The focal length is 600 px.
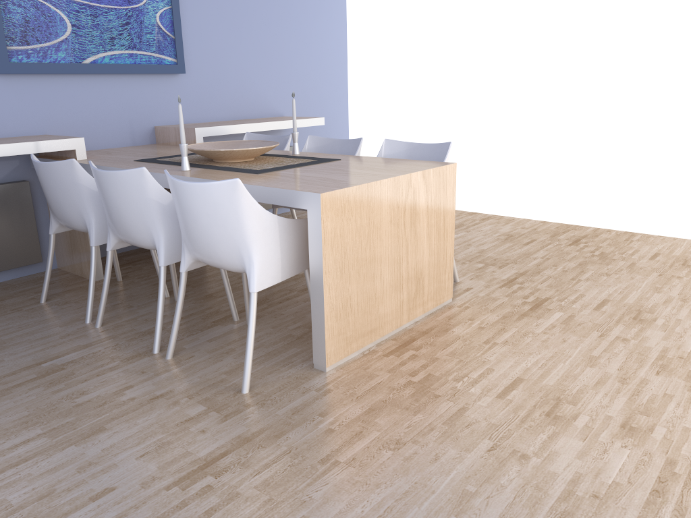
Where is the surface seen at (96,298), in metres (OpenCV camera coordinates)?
(-1.36, 0.22, 3.27)

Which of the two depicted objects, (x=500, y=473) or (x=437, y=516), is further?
(x=500, y=473)

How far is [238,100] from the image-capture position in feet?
15.6

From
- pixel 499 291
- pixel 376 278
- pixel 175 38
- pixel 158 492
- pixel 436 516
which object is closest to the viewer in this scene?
pixel 436 516

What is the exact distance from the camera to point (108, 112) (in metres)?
3.95

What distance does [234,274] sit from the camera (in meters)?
3.65

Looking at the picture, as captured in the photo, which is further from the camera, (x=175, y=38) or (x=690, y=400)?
(x=175, y=38)

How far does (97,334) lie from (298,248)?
113 cm

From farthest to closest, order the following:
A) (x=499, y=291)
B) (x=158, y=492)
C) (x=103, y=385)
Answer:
1. (x=499, y=291)
2. (x=103, y=385)
3. (x=158, y=492)

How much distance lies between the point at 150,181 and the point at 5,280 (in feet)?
5.77

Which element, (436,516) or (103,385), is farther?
(103,385)

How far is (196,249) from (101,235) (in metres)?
0.86

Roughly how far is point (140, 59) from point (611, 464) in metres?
3.65

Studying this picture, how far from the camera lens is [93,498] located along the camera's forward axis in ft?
5.50

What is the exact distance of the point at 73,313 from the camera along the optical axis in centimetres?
306

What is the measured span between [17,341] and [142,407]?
38.4 inches

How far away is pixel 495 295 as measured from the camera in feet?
10.5

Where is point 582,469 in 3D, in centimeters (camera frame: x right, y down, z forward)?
(69, 62, 175)

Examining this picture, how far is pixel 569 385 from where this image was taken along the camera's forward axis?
7.34ft

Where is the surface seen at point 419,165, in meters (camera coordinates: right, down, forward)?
(0.35, -0.45, 2.85)

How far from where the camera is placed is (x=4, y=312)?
122 inches

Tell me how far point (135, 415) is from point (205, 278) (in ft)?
5.10

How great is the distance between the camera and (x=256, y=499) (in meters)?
1.66
